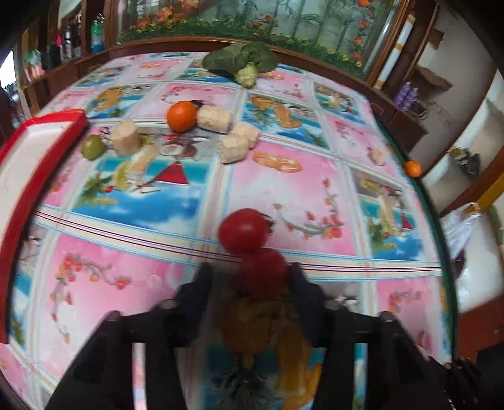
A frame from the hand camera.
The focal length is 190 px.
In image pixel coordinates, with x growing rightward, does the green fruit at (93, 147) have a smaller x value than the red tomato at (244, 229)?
yes
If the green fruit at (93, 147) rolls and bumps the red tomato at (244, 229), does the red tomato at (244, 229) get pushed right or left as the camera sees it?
right
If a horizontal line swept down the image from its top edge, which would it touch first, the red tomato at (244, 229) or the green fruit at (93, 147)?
the green fruit
